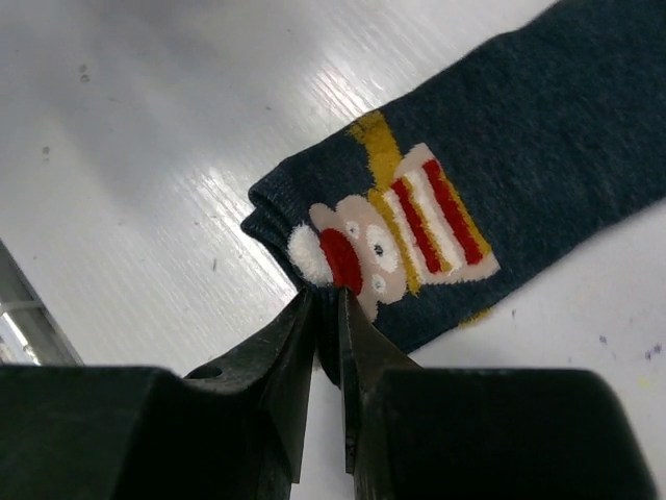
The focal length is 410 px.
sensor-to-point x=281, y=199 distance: 0.149 m
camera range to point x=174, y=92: 0.181 m
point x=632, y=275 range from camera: 0.142 m
